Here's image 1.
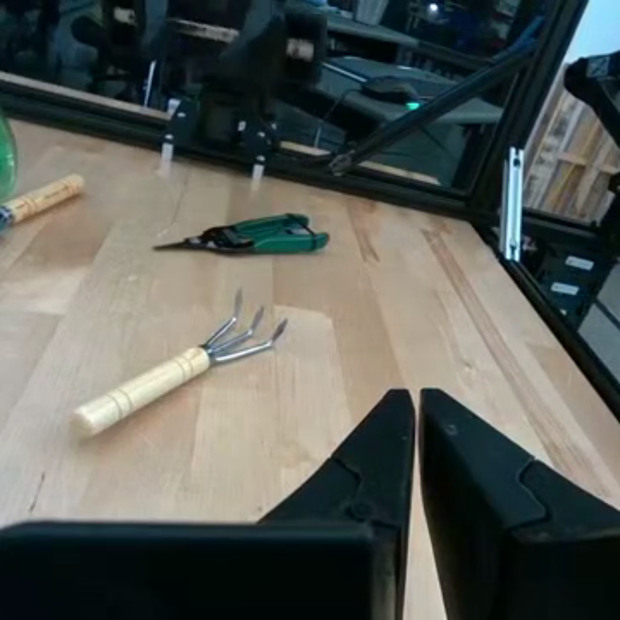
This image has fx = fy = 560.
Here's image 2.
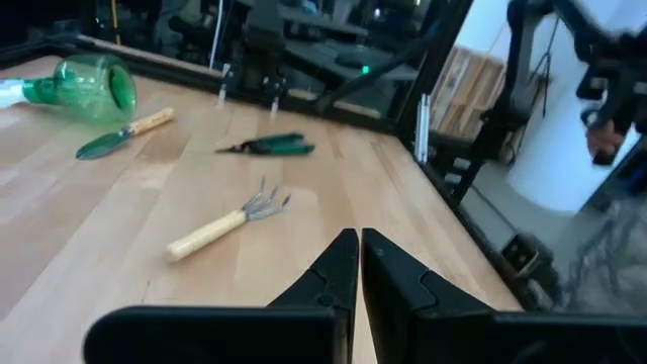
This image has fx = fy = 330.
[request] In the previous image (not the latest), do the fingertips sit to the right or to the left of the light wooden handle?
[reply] Right
